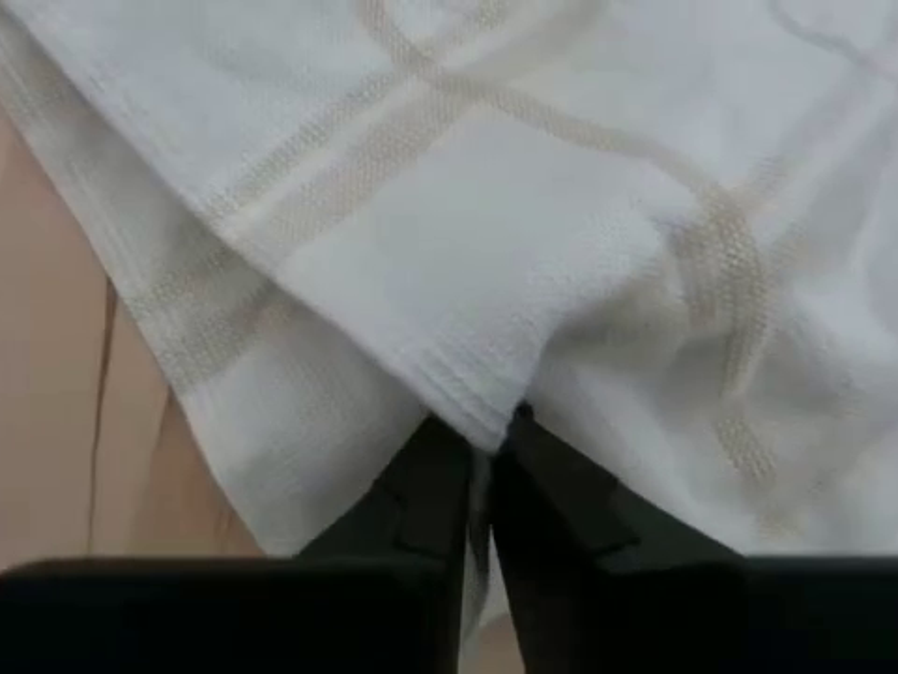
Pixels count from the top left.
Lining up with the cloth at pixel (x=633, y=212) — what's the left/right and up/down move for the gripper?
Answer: 1.1 inches to the right / 1.5 inches up.
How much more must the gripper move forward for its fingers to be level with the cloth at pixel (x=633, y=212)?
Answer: 0.5 inches.
